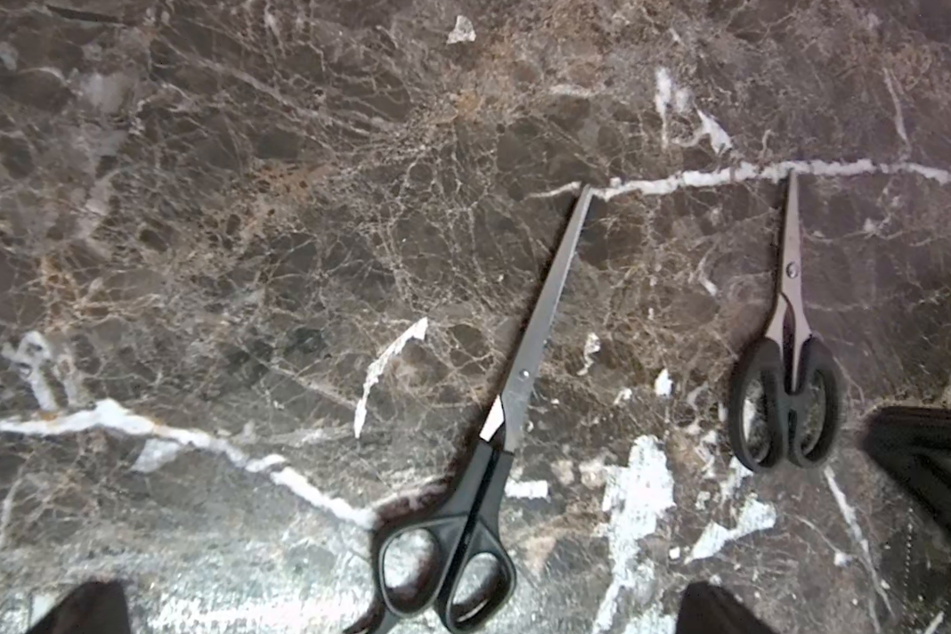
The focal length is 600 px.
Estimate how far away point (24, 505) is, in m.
0.164
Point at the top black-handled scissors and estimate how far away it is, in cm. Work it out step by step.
Position in the image: (784, 386)
Edges: (780, 459), (797, 202)
Apparent span = √((797 - 780)² + (459 - 202)²) = 258 px
Real span ≈ 10.2 cm
Depth = focal length × real span / apparent span = 600 × 10.2 / 258 = 23.7 cm
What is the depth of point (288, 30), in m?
0.180
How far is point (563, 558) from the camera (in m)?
0.222
